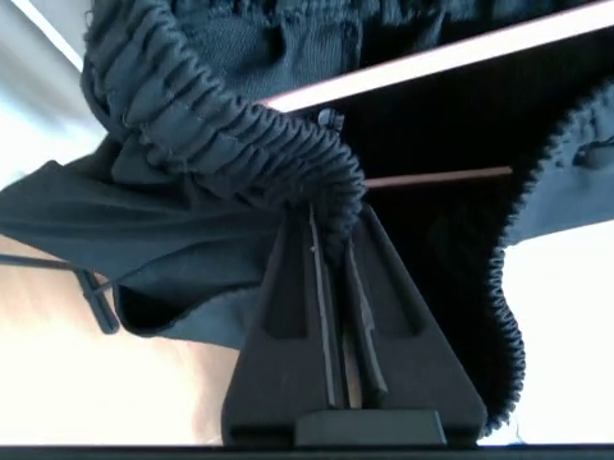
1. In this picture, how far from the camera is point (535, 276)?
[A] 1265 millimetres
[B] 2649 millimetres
[A]
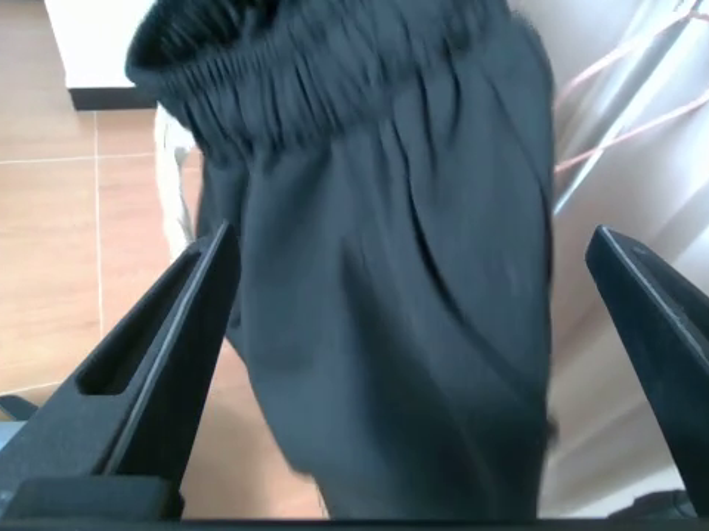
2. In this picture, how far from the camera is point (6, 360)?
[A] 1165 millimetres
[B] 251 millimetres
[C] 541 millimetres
[A]
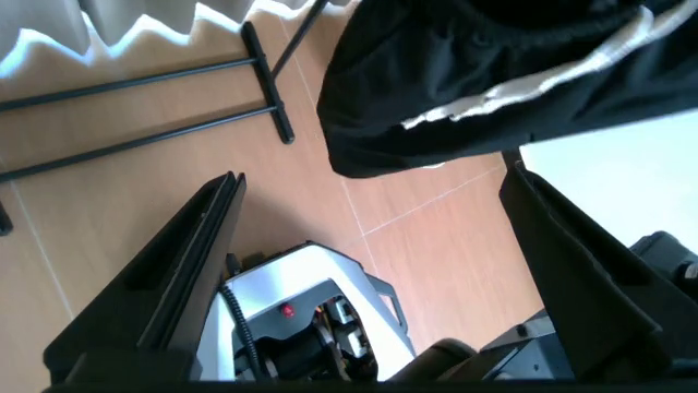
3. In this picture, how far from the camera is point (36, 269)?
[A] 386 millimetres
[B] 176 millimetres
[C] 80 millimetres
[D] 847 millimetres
[D]
